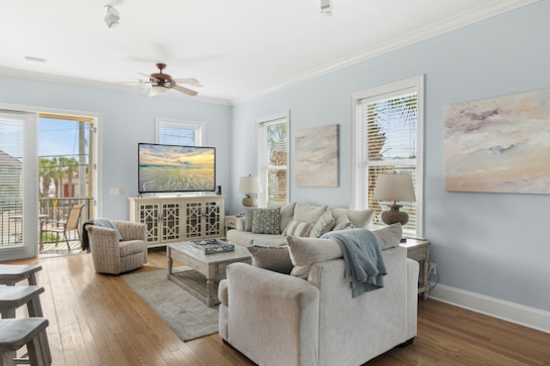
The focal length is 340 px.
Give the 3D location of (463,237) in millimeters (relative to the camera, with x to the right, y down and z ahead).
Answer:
(1841, 530, 3463)

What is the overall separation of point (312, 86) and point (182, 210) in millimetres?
2985

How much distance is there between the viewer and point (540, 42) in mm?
2970

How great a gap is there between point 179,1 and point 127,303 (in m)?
2.93

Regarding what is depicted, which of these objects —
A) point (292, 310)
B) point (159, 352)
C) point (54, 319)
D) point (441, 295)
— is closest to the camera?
point (292, 310)

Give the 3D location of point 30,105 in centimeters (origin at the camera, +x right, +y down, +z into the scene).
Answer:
(-365, -116, 496)

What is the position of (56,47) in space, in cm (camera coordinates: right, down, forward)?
(-263, -162, 400)

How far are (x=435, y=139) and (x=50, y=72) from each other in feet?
17.4

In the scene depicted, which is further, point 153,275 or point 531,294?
point 153,275

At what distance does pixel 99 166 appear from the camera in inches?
217

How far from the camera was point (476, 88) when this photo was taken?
333 cm

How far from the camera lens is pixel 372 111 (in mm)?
4410

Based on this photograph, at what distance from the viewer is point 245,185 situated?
18.9 feet

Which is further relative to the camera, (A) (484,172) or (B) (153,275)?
(B) (153,275)

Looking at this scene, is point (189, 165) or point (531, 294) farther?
point (189, 165)

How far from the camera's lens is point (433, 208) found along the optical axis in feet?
12.0

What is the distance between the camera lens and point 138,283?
404 cm

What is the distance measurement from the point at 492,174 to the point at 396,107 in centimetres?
135

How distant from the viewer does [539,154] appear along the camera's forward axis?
294cm

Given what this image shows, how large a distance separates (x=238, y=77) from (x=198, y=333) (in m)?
3.77

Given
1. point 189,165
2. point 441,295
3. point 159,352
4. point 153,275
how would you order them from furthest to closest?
1. point 189,165
2. point 153,275
3. point 441,295
4. point 159,352

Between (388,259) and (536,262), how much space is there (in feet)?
5.09

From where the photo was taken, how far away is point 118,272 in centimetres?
436
